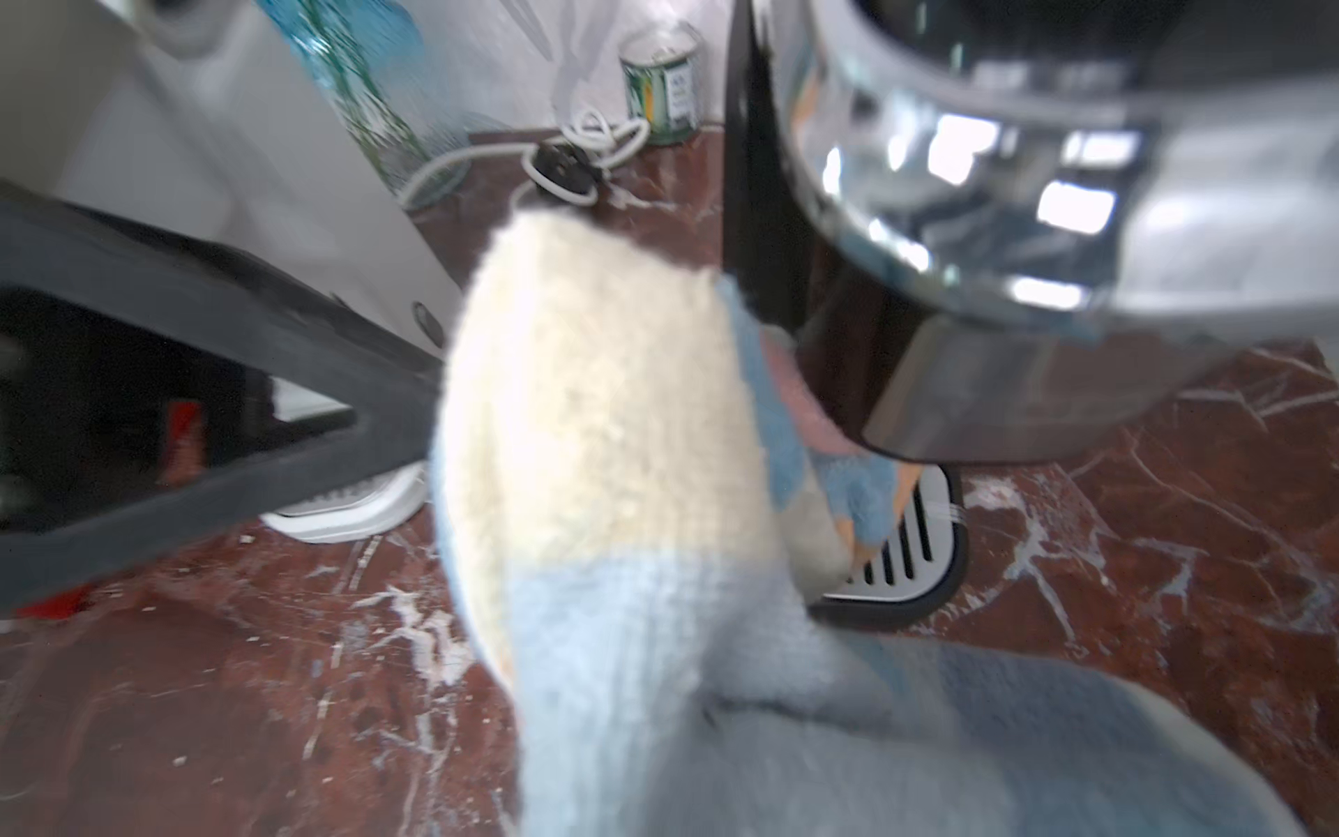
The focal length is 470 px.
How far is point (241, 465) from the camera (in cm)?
9.0
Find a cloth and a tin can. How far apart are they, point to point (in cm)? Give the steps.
Cloth: at (639, 527), depth ~ 4.6 cm
Tin can: at (657, 54), depth ~ 40.5 cm
Offset in the image plane ~ 30.6 cm
Depth offset = 40.5 - 4.6 = 35.9 cm
Distance = sqrt(offset in the image plane**2 + depth offset**2) = sqrt(30.6**2 + 35.9**2) = 47.2 cm
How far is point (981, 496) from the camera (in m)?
0.255
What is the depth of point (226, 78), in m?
0.204
